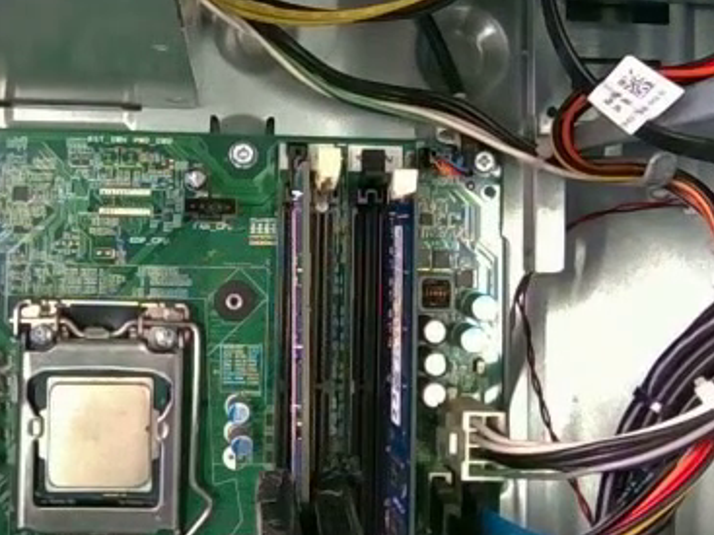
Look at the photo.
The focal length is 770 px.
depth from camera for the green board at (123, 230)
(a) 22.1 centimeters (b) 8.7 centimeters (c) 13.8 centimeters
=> (a)
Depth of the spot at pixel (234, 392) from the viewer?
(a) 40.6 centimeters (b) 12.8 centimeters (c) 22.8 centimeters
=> (c)
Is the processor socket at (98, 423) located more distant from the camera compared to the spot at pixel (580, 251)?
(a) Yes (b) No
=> (b)
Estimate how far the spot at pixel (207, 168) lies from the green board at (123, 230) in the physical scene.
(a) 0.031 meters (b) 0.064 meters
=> (a)
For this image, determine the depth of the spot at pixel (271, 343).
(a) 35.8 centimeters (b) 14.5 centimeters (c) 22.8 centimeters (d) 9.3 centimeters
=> (c)
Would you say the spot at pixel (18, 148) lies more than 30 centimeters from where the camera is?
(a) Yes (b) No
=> (b)
